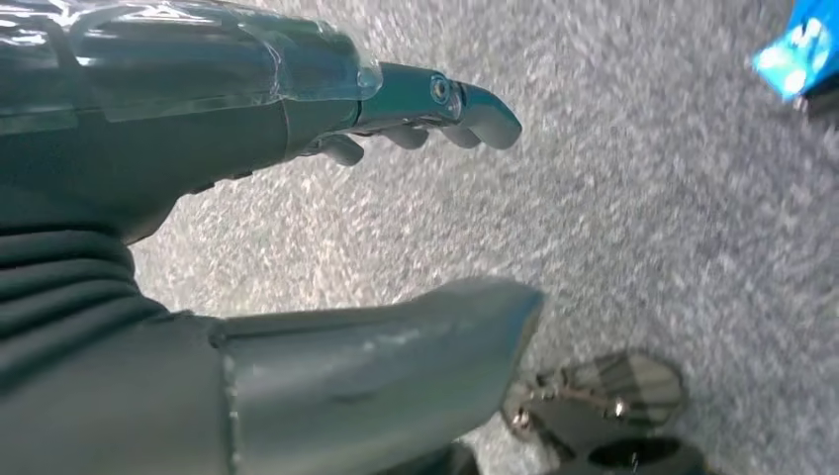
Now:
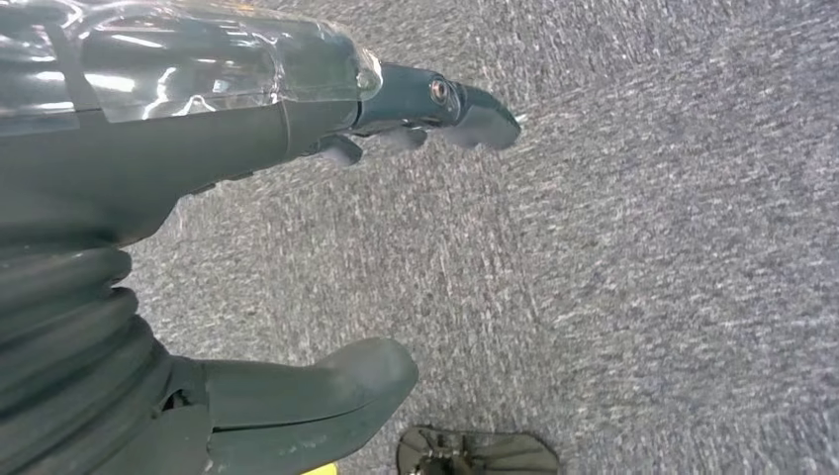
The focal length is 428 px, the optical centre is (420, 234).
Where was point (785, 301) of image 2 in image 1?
out of view
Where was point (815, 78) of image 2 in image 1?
out of view
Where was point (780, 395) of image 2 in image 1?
out of view
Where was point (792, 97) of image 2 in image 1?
out of view
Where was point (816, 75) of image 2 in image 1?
out of view
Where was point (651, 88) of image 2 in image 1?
out of view
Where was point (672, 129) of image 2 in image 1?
out of view
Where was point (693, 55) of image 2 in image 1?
out of view
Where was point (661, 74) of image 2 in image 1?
out of view
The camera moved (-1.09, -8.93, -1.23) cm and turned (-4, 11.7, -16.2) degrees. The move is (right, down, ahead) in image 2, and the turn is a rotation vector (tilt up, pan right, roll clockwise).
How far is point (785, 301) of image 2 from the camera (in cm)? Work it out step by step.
Match in image 1: out of view, so can't triangulate
Estimated depth ≈ 37.3 cm
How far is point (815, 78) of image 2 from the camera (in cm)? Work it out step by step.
Match in image 1: out of view, so can't triangulate
Estimated depth ≈ 39.5 cm
